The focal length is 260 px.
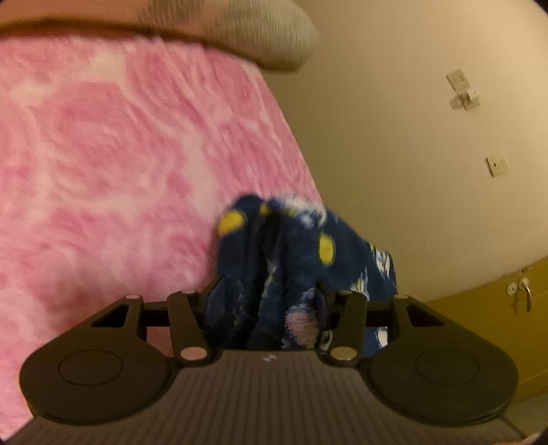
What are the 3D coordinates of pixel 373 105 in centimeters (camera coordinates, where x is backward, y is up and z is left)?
(-112.3, 57.6, -52.0)

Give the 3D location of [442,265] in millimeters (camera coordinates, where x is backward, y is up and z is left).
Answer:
(-1045, -229, -852)

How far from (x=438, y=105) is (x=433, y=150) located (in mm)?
231

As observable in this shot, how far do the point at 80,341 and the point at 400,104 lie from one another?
1345mm

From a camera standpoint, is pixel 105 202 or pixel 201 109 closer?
pixel 105 202

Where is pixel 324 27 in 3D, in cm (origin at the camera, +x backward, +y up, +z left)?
(-115.3, 111.9, -31.5)

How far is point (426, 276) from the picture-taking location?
1.096 meters

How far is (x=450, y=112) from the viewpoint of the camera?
2.973 ft

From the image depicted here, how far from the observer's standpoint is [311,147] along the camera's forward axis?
1371 millimetres

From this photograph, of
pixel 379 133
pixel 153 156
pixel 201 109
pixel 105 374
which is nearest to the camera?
pixel 105 374

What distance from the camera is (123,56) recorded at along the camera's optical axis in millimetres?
205

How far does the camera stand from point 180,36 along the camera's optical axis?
0.865 ft

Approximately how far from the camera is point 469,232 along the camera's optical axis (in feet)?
3.103

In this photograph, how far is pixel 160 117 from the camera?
8.73 inches

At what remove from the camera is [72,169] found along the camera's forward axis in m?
0.145

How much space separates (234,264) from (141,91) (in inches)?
7.74

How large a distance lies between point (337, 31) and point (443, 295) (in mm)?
1549

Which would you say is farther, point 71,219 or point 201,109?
point 201,109

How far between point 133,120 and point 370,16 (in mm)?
1451

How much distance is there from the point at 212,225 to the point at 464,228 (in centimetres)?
121.8

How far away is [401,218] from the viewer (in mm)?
1134

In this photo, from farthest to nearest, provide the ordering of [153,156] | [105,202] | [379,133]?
[379,133], [153,156], [105,202]

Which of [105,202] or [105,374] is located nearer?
[105,374]
